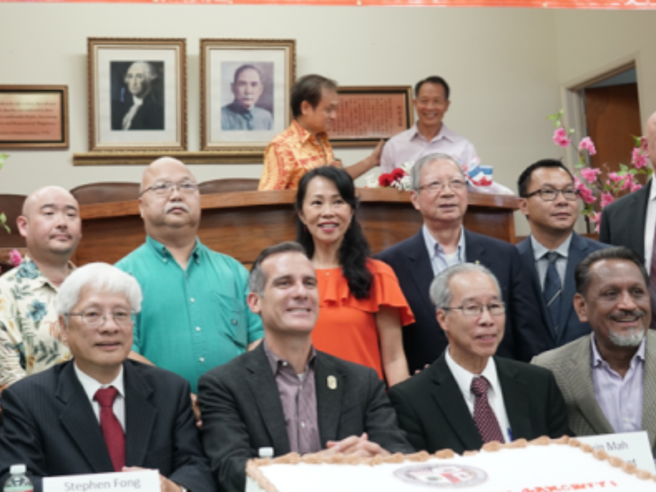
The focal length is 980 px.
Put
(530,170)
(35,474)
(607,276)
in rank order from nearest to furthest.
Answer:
(35,474), (607,276), (530,170)

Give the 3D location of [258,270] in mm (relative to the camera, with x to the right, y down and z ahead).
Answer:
(-214, 74, 2999)

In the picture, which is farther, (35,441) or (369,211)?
(369,211)

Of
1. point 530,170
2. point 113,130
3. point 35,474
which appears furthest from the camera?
point 113,130

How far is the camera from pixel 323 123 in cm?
512

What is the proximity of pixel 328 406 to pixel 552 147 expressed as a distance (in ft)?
20.7

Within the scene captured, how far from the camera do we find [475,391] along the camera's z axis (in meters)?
2.99

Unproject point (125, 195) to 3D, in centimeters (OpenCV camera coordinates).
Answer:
(-150, -38, 718)

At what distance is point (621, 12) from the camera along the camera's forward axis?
7976 mm

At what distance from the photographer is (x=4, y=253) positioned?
458 centimetres

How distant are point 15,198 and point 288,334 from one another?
16.6ft

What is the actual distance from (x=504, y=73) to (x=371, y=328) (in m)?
5.70

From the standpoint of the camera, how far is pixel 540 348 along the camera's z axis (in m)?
3.55

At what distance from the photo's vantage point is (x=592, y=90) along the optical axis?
8.58 m

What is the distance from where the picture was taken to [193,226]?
11.2ft

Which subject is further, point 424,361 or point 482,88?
point 482,88

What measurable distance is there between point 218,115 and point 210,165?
0.41 meters

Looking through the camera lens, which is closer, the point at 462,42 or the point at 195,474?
the point at 195,474

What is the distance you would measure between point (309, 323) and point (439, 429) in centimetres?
49

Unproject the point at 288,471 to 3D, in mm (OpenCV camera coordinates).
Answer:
(-87, 487, 2129)

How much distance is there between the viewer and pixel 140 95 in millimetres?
7764

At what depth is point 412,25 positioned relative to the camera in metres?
8.44

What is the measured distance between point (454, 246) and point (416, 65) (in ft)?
16.2
